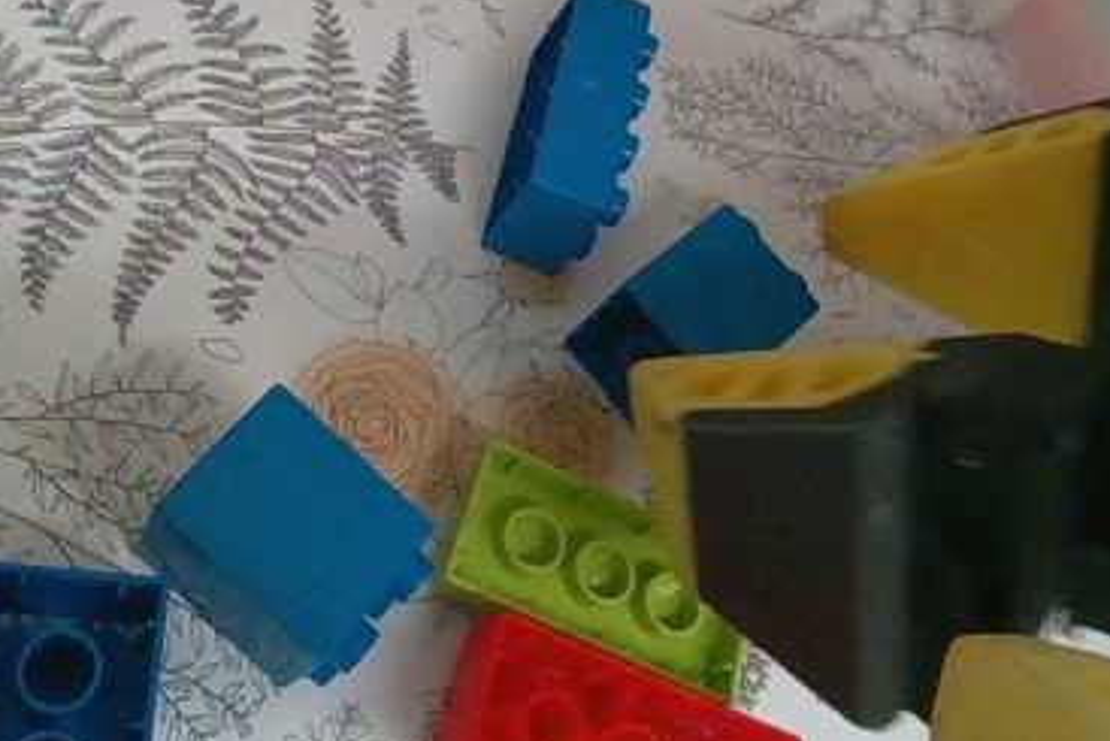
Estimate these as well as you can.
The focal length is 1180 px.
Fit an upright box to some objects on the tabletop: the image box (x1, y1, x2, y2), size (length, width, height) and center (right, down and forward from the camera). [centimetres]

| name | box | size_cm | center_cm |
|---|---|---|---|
| blue toy brick | [139, 387, 433, 687] | [4.2, 3.4, 3.1] | [-5.0, 3.4, 21.2] |

